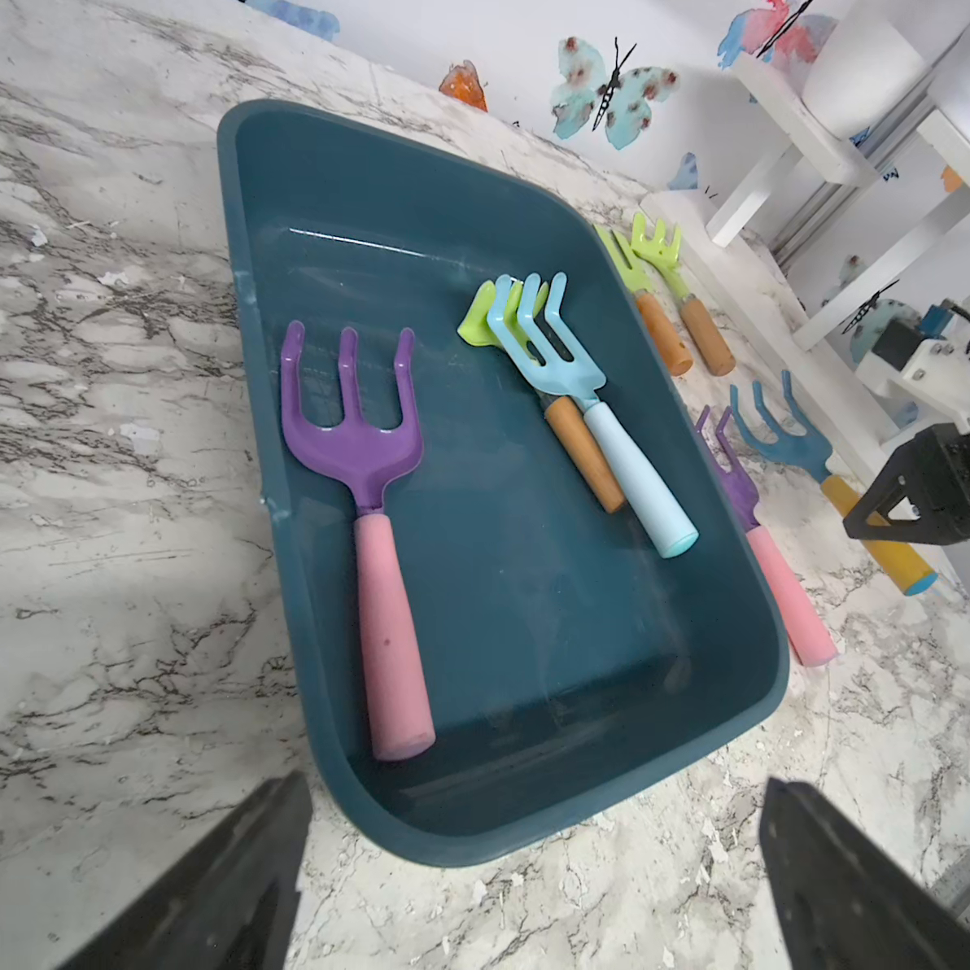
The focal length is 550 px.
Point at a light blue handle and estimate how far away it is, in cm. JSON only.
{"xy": [652, 500], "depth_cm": 33.1}
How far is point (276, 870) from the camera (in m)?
0.085
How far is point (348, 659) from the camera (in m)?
0.242
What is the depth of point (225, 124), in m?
0.259
